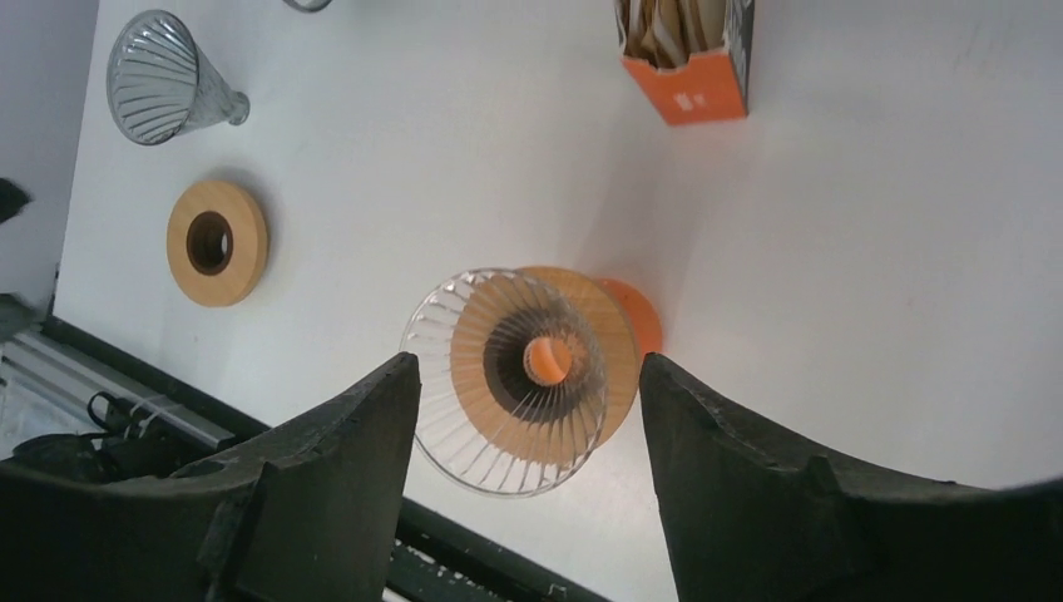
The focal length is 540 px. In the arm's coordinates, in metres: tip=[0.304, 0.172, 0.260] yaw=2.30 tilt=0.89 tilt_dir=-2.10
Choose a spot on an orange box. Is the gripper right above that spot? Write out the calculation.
Orange box: pixel (696, 93)
Spot straight below the gripper: (619, 322)
Gap right in the image ≈ 0.030 m
Gap up in the image ≈ 0.123 m
Image right, in the arm's axes = (cos(yaw), sin(yaw)) = (cos(2.30), sin(2.30)) = (-0.666, 0.746)
Image up, in the arm's axes = (-sin(yaw), cos(yaw)) = (-0.746, -0.666)
Move = gap right × image right + gap up × image up = 0.030 × (-0.666, 0.746) + 0.123 × (-0.746, -0.666) = (-0.112, -0.060) m
Target = tip + move = (0.304, 0.172) + (-0.112, -0.060) = (0.192, 0.112) m
Length of the move = √((-0.112)² + (-0.060)²) = 0.127 m
Lined up (within 0.02 m)? 0.127 ≥ 0.02, so no
